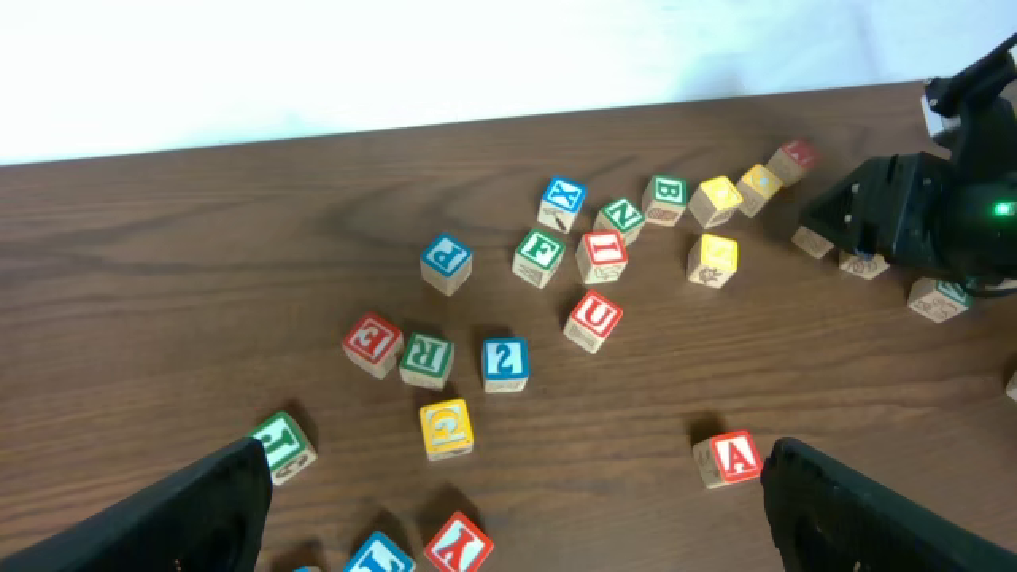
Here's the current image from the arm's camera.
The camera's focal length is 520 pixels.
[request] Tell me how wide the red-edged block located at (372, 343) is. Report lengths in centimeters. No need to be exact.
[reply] 4 cm
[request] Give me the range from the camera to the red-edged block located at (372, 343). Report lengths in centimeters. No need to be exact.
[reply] 35 cm
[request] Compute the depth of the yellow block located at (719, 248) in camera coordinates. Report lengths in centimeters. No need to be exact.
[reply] 42 cm
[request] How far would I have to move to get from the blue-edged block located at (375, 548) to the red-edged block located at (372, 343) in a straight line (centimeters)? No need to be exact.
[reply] 13 cm
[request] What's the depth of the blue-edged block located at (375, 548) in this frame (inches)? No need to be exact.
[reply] 11 in
